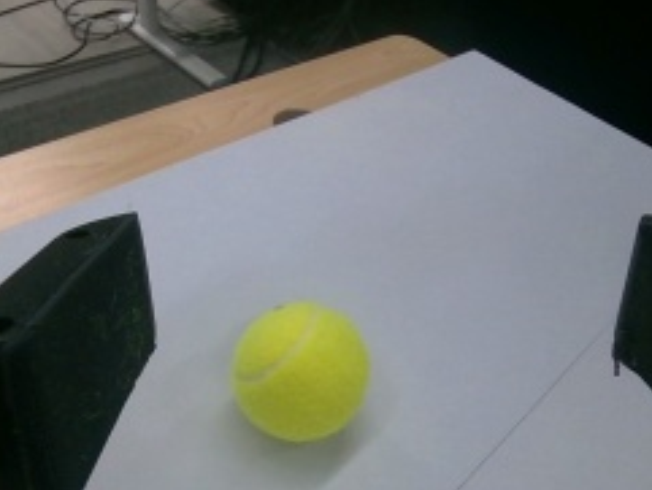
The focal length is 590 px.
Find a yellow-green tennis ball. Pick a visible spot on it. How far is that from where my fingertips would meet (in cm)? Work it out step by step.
Where the fingertips would meet: pixel (374, 272), depth: about 10.8 cm
Yellow-green tennis ball: pixel (298, 377), depth: about 25.7 cm
Ahead = object depth - fingertip depth = 25.7 - 10.8 = 14.9 cm
Right of the fingertips: about -2.7 cm
Down from the fingertips: about 3.9 cm
Distance = sqrt(ahead^2 + right^2 + down^2) = sqrt(14.9^2 + (-2.7)^2 + 3.9^2) = 15.6 cm
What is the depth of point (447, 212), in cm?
44.7
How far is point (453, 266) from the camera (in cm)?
40.6
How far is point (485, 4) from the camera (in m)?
1.353
